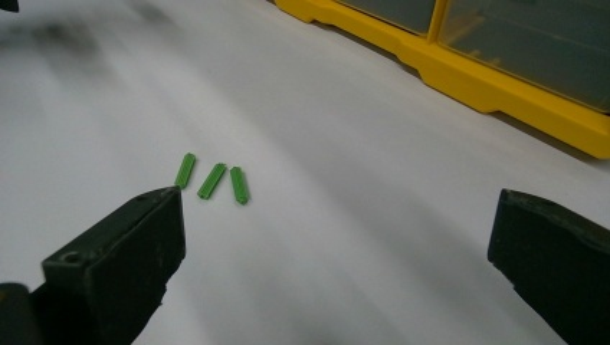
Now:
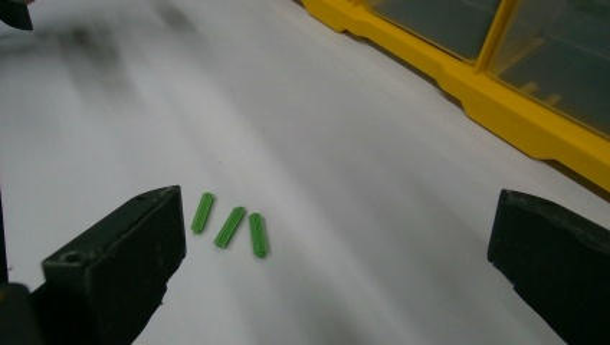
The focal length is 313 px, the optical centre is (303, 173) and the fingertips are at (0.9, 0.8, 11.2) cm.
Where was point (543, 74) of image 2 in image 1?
[485, 43]
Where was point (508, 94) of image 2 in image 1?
[458, 58]
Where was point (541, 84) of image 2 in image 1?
[485, 50]
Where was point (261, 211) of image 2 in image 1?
[242, 165]
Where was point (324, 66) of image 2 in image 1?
[295, 50]
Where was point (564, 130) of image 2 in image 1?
[506, 84]
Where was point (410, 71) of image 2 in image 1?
[372, 50]
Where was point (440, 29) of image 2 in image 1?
[395, 9]
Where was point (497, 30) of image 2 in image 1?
[442, 4]
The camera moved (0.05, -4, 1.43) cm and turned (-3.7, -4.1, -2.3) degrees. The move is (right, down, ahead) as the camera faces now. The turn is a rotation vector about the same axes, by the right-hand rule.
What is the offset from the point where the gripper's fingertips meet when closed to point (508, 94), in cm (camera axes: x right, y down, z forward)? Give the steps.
Same point in image 1: (458, 58)
Lens distortion: small
Without the rotation = (458, 58) rotated by (3.7, 4.1, 2.3) degrees = (497, 36)
Parallax in y = 36 - 94 = -58 px
Pixels from centre = 36 - 173 = -137 px
Depth = (focal length * move down - pixels from centre * move ahead) / parallax = (313 * (-4) - (-137) * 1.43) / (-58) = (-1252 - (-195.91)) / (-58) = -1056.09 / (-58) = 18.2 cm
Right of the camera = (x - centre x) * depth / focal length = (508 - 303) * 18.2 / 313 = 11.9 cm
Down from the camera = (y - centre y) * depth / focal length = (94 - 173) * 18.2 / 313 = -4.6 cm
From the fingertips = (right, down, depth) - fingertips = (11.9, -4.6, 18.2) - (0.9, 0.8, 11.2) = (11.0, -5.4, 7.0) cm
Between the fingers? no
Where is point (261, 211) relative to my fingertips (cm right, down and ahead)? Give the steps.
Same point in image 1: (242, 165)
Lens distortion: small
Without the rotation = (242, 165) rotated by (3.7, 4.1, 2.3) degrees = (266, 143)
Parallax in y = 143 - 211 = -68 px
Pixels from centre = 143 - 173 = -30 px
Depth = (focal length * move down - pixels from centre * move ahead) / parallax = (313 * (-4) - (-30) * 1.43) / (-68) = (-1252 - (-42.9)) / (-68) = -1209.1 / (-68) = 17.8 cm
Right of the camera = (x - centre x) * depth / focal length = (261 - 303) * 17.8 / 313 = -2.4 cm
Down from the camera = (y - centre y) * depth / focal length = (211 - 173) * 17.8 / 313 = 2.2 cm
From the fingertips = (right, down, depth) - fingertips = (-2.4, 2.2, 17.8) - (0.9, 0.8, 11.2) = (-3.3, 1.4, 6.6) cm
Between the fingers? no
